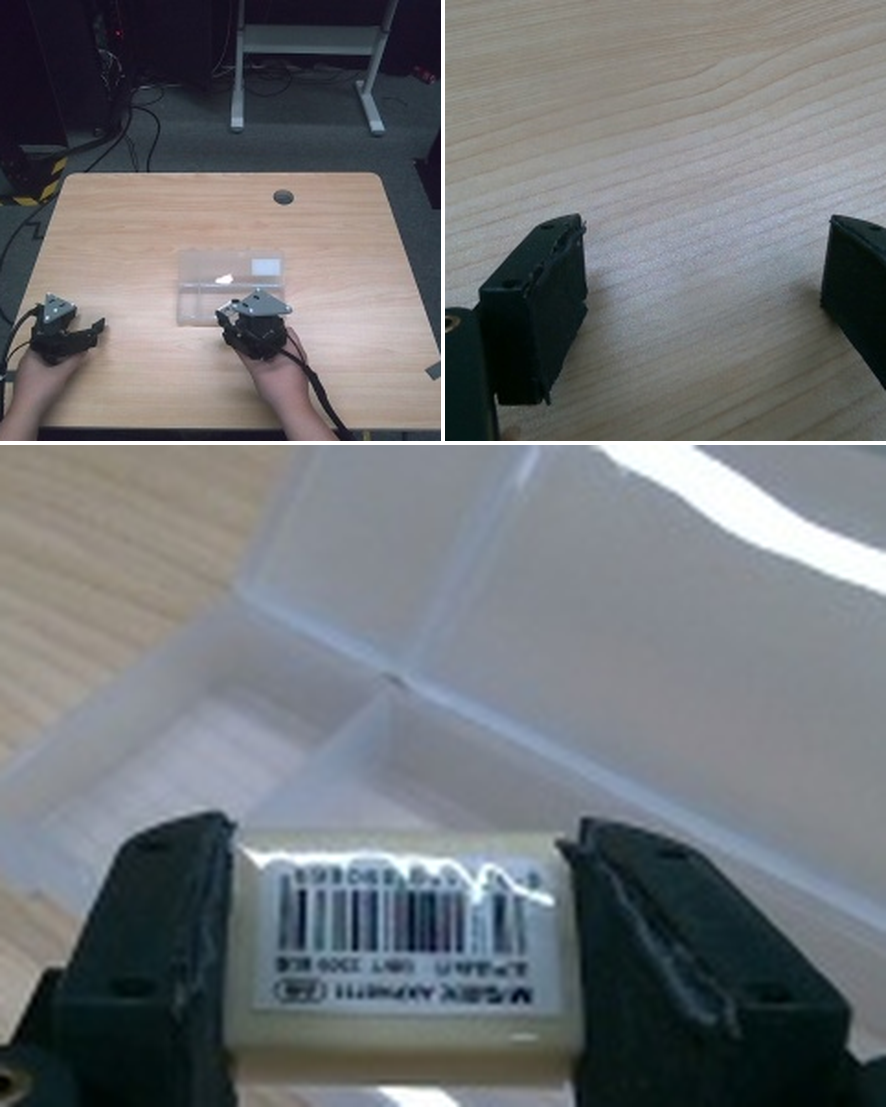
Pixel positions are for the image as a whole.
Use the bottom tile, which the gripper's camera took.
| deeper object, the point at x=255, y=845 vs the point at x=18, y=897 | point at x=18, y=897 |
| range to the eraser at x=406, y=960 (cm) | 9.6 |
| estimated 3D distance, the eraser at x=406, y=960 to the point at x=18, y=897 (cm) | 12.3 |
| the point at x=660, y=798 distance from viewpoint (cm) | 20.2 |
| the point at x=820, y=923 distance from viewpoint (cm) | 19.2 |
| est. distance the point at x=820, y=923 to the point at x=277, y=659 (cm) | 11.3 |
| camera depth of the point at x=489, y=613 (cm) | 21.3 |
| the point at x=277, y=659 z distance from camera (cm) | 22.9 |
